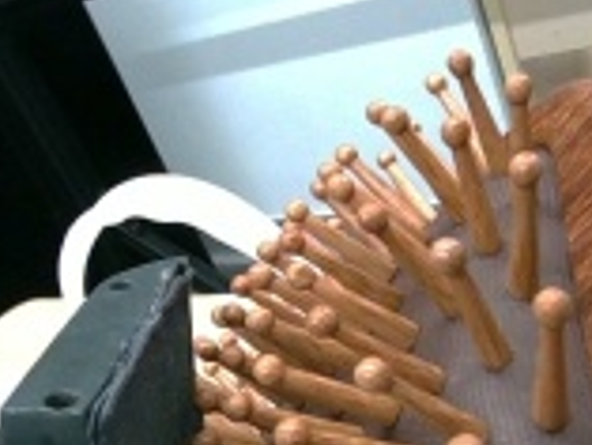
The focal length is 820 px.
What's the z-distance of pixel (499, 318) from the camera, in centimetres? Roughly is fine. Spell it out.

ten centimetres

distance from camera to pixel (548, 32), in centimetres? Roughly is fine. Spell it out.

one hundred twenty-nine centimetres

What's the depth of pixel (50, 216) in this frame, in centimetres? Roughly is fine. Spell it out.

one hundred fifty-eight centimetres

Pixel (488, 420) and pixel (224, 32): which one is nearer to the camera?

pixel (488, 420)

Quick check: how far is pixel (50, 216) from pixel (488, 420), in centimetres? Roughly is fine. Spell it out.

one hundred fifty-six centimetres

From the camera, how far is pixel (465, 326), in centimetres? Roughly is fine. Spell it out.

eleven centimetres

